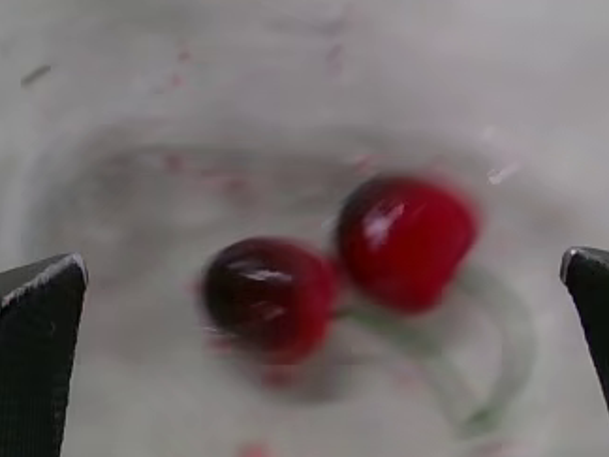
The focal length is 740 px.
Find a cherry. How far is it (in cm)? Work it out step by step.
Pixel: (405, 228)
Edge pixels: (367, 293), (435, 181)
Size in the image = √((435 - 367)² + (293 - 181)²) = 131 px
Physical size ≈ 3.2 cm
Distance = focal length × physical size / size in the image = 740 × 3.2 / 131 = 18.1 cm
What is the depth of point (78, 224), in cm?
17.6
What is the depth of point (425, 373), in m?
0.174
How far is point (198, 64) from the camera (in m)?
0.189
